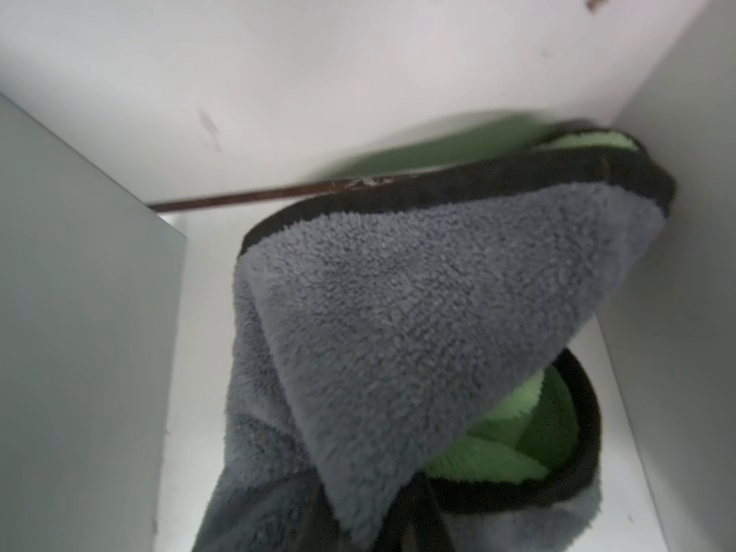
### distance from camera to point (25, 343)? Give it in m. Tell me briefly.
The depth is 0.085 metres.

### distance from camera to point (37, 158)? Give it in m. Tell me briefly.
The depth is 0.091 metres.

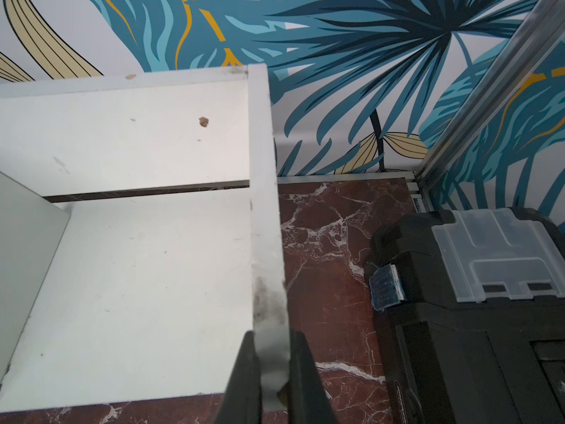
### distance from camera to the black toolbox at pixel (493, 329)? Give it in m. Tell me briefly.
The depth is 0.236 metres.

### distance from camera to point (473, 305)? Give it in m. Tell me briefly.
The depth is 0.247 metres.

